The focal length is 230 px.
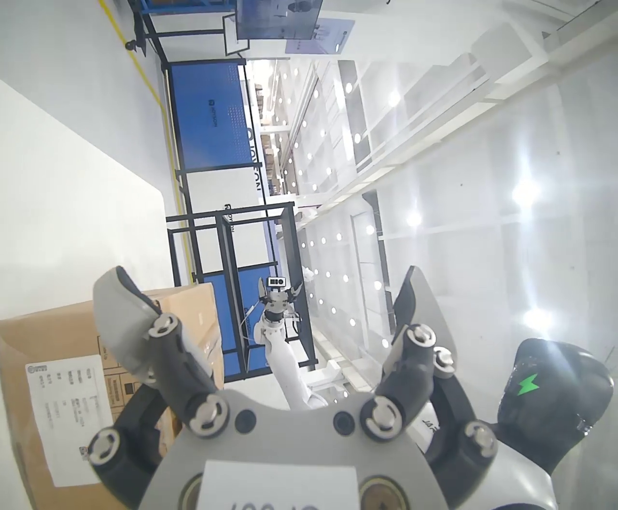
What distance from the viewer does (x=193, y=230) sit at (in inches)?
55.54

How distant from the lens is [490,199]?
3434mm

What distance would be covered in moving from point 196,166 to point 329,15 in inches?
90.31

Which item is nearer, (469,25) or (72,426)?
(72,426)

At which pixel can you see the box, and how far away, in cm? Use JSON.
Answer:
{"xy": [58, 358], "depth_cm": 18.9}

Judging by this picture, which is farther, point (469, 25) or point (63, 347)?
point (469, 25)

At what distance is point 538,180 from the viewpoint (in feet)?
9.369

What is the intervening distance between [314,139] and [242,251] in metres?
4.028

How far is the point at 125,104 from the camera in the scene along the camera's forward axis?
5.966ft

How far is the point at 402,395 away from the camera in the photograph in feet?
0.205

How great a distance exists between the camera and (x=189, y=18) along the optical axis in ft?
7.732

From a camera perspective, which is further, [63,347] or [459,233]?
[459,233]

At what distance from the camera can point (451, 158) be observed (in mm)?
3799

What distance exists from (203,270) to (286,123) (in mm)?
4292

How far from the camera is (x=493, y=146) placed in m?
3.226

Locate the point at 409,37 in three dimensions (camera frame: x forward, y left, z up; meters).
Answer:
(2.542, -1.347, 2.622)

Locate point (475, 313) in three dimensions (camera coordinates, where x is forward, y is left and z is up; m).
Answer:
(4.024, -3.243, -0.970)

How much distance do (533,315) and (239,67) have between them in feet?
18.367
